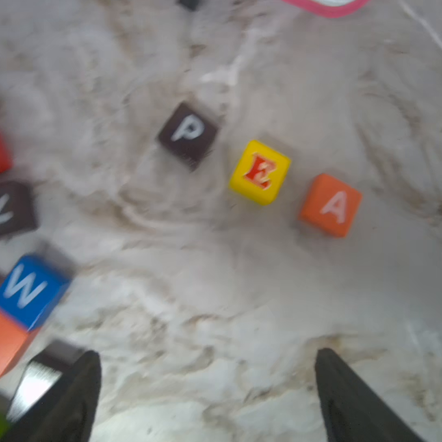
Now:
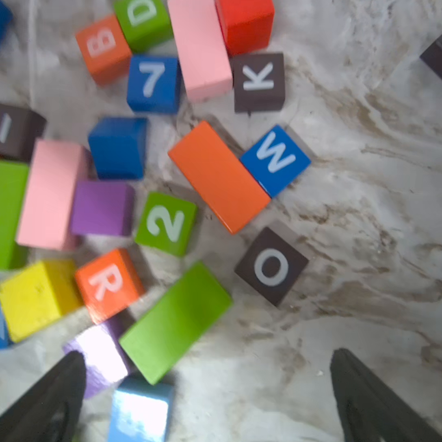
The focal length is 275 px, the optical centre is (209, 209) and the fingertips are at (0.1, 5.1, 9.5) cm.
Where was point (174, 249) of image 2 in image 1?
out of view
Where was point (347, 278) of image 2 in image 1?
[129, 372]
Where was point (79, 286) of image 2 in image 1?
out of view
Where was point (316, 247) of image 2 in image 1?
[98, 352]
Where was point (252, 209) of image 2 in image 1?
[13, 347]
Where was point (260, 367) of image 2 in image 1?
out of view
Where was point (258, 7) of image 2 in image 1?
out of view
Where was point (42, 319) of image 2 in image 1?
out of view
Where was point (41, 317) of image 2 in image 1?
out of view
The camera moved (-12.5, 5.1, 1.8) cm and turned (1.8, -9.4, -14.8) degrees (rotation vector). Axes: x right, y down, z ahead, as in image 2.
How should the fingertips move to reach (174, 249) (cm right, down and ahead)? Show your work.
In image 1: out of view, so can't triangulate
Depth by eye ~ 15.2 cm
Right of the camera = (x - centre x) * depth / focal length = (174 - 209) * 15.2 / 275 = -1.9 cm
Down from the camera = (y - centre y) * depth / focal length = (249 - 209) * 15.2 / 275 = 2.2 cm
From the fingertips = (right, down, depth) - fingertips = (-1.9, 2.2, 15.2) - (0.1, 5.1, 9.5) = (-2.0, -2.9, 5.7) cm
Would closing now pinch that exact spot? no
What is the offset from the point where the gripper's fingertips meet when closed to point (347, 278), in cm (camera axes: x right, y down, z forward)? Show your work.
In image 1: (129, 372)
Lens distortion: small
Corrected for the turn = (129, 372) rotated by (-1.8, 9.4, 14.8) degrees = (136, 356)
Shift in x = 136 - 347 = -211 px
Pixels from centre = 136 - 209 = -73 px
Depth = (focal length * move right - pixels from centre * move ahead) / shift = (275 * (-12.5) - (-73) * 1.8) / (-211) = (-3437.5 - (-131.4)) / (-211) = -3306.1 / (-211) = 15.7 cm
Right of the camera ~ 8.0 cm
Down from the camera ~ 3.7 cm
From the fingertips = (right, down, depth) - fingertips = (8.0, 3.7, 15.7) - (0.1, 5.1, 9.5) = (7.9, -1.4, 6.2) cm
Would closing now pinch that exact spot? no
